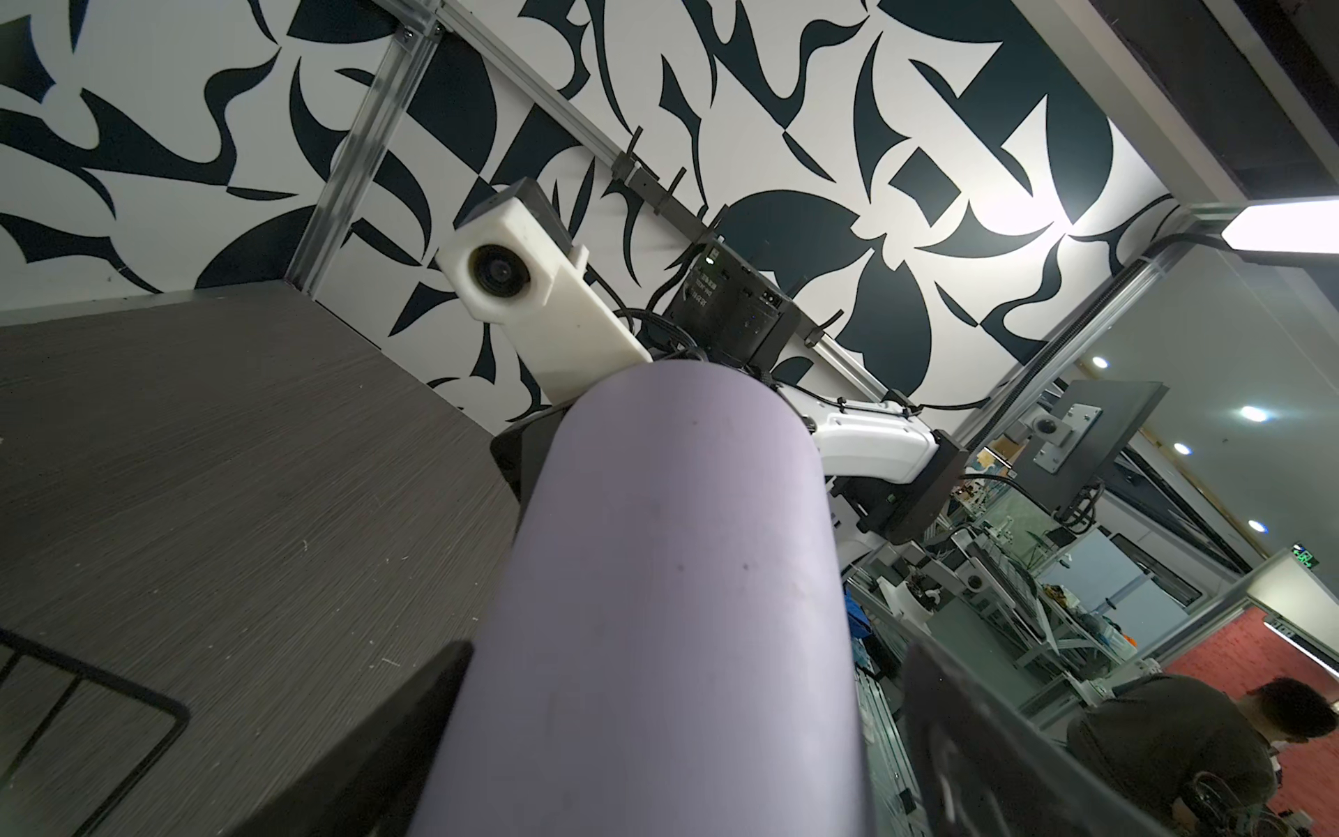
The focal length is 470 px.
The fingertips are 38.0 centimeters off the tabletop.
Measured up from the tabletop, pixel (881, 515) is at 37.8 centimeters.
